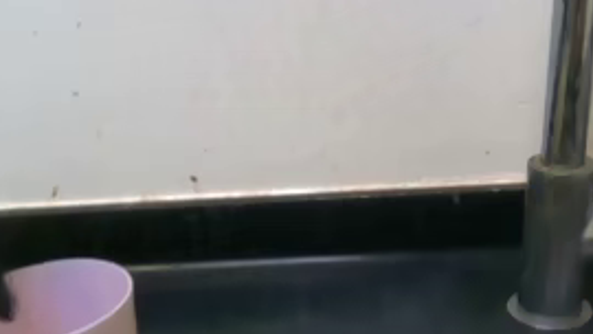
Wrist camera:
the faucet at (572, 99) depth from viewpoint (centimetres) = 36.2
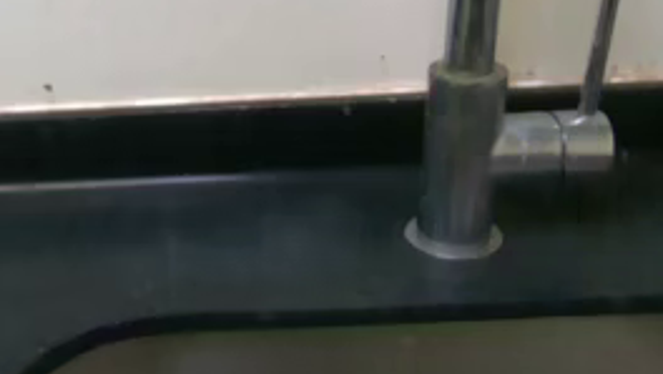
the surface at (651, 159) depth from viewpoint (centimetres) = 46.7
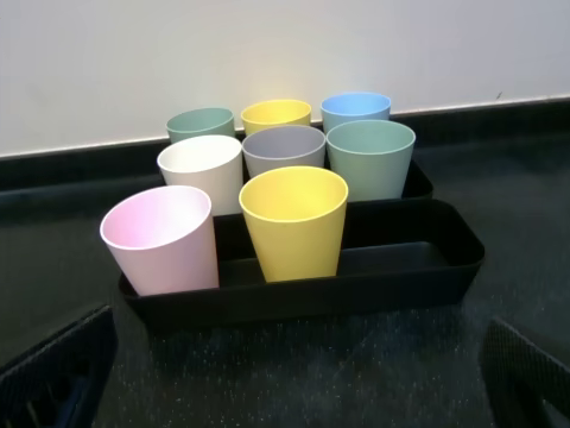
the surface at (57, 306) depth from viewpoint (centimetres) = 33.9
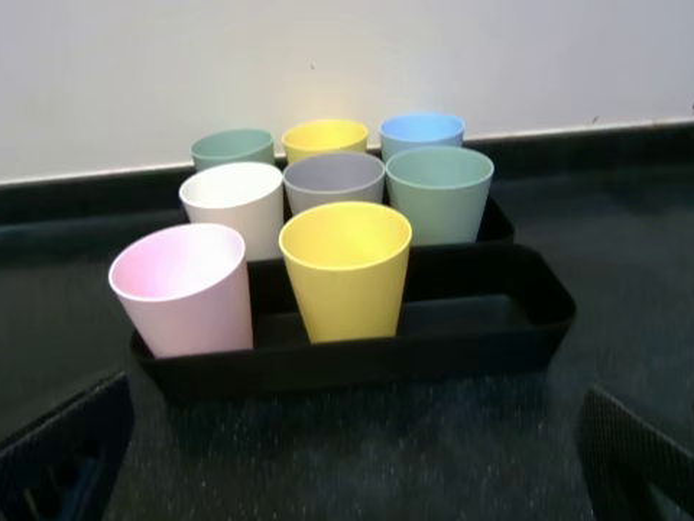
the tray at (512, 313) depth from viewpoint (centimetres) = 36.1
